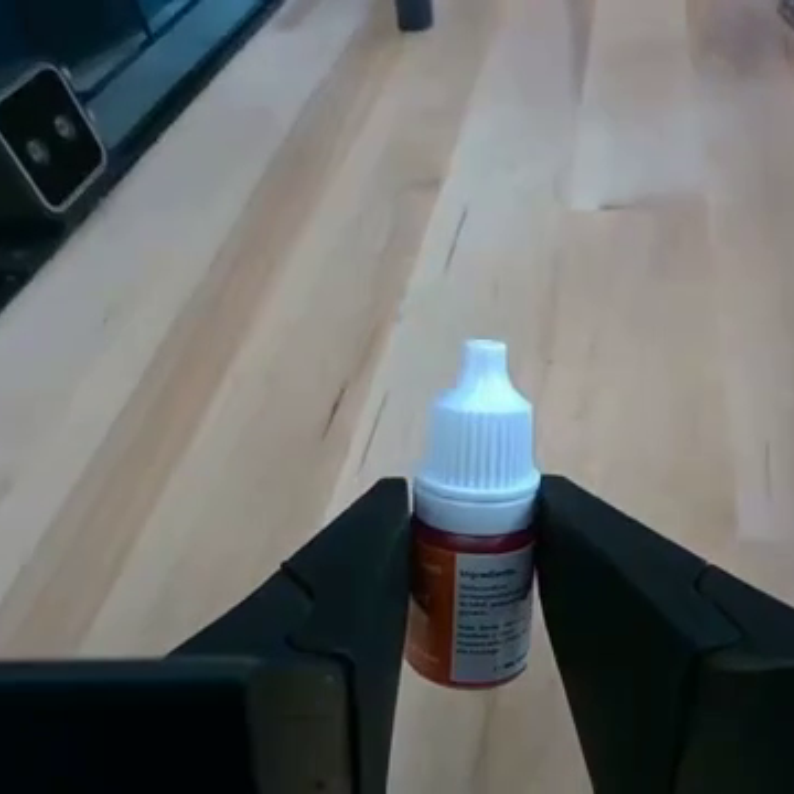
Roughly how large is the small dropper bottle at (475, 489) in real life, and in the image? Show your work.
Physical size ≈ 4.8 cm
Edges: (464, 687), (484, 339)
Apparent size = √((484 - 464)² + (687 - 339)²) = 349 px
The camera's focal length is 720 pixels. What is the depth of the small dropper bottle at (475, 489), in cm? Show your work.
Depth = focal length · physical size / apparent size = 720 · 4.8 / 349 = 9.9 cm
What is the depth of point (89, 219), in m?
0.281
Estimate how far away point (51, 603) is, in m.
0.161
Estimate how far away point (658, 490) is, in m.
0.158
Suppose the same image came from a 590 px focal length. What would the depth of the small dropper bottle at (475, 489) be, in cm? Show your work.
Depth = focal length · physical size / apparent size = 590 · 4.8 / 349 = 8.1 cm
